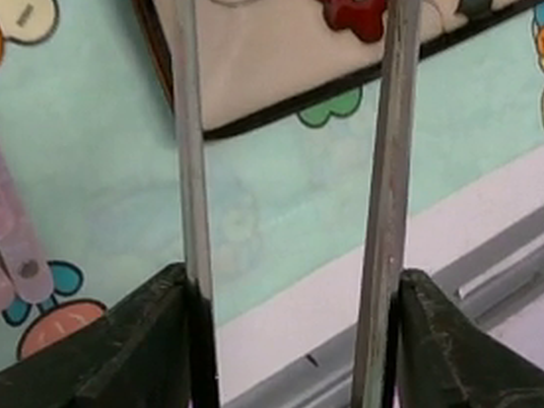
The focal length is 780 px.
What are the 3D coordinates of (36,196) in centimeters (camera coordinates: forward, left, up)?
(24.8, 7.4, 0.3)

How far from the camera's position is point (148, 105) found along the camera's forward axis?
26.0cm

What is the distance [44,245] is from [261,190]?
8.1 cm

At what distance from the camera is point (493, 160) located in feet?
1.16

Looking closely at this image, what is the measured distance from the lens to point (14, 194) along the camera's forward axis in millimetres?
240

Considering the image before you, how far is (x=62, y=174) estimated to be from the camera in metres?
0.25

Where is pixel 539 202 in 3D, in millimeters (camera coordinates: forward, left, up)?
(377, -133, 1)

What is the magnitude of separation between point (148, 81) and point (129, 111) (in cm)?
1.2

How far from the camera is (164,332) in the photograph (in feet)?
0.41

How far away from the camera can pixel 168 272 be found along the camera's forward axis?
148 mm

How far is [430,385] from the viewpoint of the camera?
10.1 cm

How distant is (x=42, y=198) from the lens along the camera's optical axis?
24.9 cm

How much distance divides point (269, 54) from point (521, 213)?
17.1 centimetres

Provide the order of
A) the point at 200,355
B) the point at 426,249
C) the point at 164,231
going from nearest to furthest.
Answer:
1. the point at 200,355
2. the point at 164,231
3. the point at 426,249

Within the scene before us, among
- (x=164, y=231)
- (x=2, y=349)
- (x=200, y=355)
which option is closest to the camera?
(x=200, y=355)

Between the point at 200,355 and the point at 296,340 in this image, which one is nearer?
the point at 200,355

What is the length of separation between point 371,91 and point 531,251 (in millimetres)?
134

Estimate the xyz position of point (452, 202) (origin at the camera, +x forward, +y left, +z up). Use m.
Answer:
(0.344, -0.081, 0.001)

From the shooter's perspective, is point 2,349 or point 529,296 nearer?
point 2,349

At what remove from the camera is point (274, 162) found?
0.954ft

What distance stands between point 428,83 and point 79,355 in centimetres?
25.0

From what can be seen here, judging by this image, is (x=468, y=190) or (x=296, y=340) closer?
(x=296, y=340)

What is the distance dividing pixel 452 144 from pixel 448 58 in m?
0.04
